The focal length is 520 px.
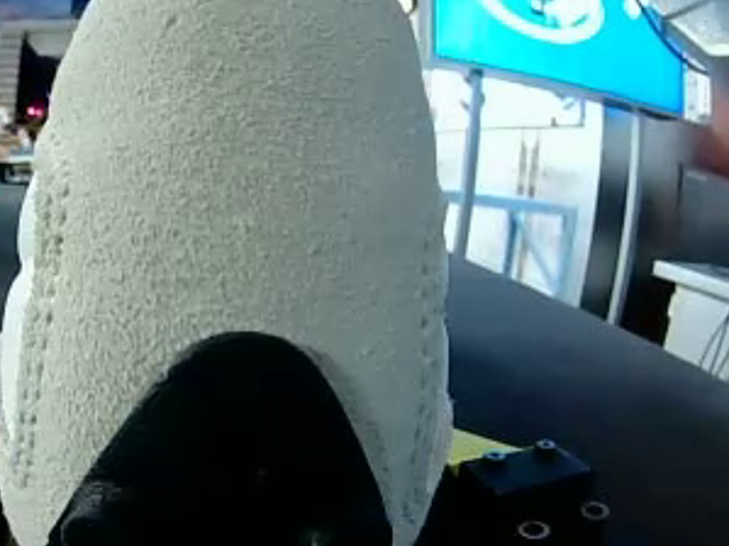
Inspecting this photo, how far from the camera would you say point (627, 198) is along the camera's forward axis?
1.83 metres

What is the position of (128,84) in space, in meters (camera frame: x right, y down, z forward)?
(-0.028, -0.023, 0.054)

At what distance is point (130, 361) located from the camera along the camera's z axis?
56 millimetres

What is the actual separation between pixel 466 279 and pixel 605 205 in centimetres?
168.1

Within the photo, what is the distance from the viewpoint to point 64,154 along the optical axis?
56mm

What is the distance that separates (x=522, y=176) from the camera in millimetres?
3793

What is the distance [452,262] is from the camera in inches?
23.86

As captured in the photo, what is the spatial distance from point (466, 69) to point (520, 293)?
1.21m

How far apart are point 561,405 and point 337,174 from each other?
22.0 cm

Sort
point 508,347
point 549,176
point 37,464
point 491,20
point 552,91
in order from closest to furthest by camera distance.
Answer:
point 37,464 < point 508,347 < point 491,20 < point 552,91 < point 549,176

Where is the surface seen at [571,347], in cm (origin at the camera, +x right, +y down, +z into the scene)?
(14.6, 5.2, 33.6)

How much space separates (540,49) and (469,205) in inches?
22.37

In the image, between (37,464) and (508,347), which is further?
(508,347)

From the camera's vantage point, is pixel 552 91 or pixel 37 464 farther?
pixel 552 91

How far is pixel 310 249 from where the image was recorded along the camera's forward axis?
6.3 cm

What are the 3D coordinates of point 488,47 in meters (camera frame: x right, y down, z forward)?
(0.421, -0.671, 1.471)

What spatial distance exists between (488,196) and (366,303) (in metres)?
2.44

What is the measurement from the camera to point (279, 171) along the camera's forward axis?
2.36 inches

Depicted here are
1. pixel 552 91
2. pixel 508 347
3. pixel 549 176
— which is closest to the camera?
pixel 508 347

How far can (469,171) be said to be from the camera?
1.67 metres

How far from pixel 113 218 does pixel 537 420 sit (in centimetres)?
21.3

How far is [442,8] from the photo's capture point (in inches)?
56.42

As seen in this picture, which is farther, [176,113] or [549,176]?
[549,176]
